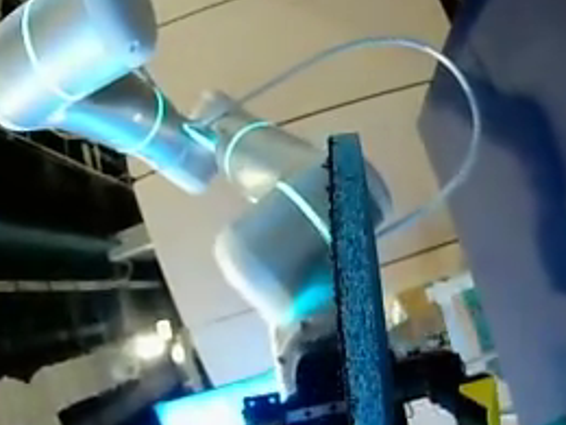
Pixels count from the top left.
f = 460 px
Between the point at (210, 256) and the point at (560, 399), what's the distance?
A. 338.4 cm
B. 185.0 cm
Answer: B
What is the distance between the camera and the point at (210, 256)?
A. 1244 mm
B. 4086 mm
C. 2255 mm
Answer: C
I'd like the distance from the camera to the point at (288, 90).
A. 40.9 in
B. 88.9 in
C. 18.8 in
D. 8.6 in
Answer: B
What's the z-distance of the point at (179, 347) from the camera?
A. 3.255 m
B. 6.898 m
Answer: B
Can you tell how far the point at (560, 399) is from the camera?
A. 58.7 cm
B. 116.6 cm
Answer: A
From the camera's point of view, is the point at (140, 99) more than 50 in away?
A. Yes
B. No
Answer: B
